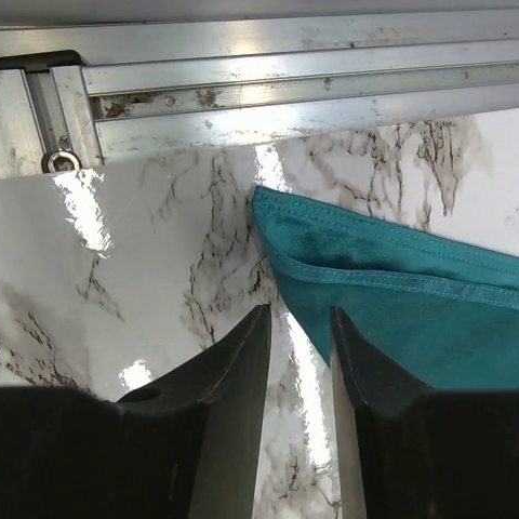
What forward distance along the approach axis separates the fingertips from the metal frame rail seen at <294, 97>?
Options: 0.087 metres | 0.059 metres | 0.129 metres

0.087 metres

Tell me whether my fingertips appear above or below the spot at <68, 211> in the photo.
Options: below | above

below

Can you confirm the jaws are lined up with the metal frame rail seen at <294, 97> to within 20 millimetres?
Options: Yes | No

No

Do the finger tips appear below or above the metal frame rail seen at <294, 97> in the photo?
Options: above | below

below

